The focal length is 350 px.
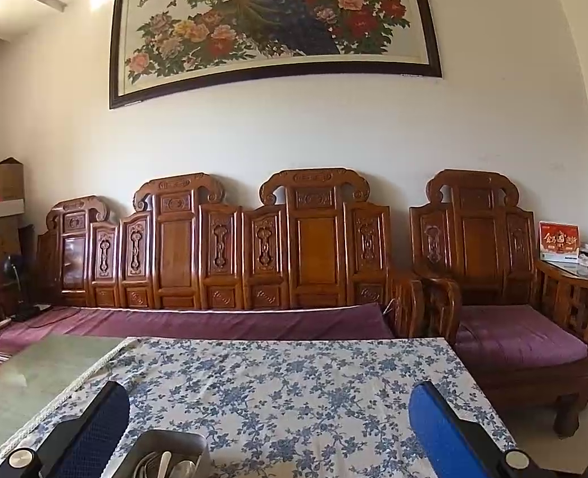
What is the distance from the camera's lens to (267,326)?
1370mm

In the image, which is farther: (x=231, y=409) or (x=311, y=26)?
(x=311, y=26)

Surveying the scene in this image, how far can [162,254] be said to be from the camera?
171.6cm

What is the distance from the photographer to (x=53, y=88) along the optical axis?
1.772 m

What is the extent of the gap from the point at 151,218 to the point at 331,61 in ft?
4.103

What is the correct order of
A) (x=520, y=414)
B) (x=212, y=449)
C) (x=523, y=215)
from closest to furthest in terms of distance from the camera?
(x=212, y=449) → (x=520, y=414) → (x=523, y=215)

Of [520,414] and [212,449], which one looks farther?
[520,414]

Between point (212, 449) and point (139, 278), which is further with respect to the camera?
point (139, 278)

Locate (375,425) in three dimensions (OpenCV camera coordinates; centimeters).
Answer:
(16.0, 34.0, 56.7)

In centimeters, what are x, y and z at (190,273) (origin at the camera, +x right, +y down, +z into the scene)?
(-52.1, 16.6, 168.5)

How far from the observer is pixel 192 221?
67.41 inches

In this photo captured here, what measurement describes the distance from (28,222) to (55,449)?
2550 millimetres

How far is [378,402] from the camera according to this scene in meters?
0.645

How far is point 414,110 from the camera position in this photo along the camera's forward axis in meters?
1.602

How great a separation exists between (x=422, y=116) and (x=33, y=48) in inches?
105.44

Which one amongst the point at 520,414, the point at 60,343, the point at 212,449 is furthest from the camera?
the point at 520,414

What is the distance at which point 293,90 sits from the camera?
1.658 m

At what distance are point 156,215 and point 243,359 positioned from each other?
45.33 inches

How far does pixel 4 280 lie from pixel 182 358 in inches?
62.42

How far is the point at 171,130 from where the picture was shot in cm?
173.9

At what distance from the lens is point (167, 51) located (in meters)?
1.670

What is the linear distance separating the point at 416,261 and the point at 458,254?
0.224m

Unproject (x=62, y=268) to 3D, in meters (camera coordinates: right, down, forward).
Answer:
(-1.420, 0.135, 1.790)
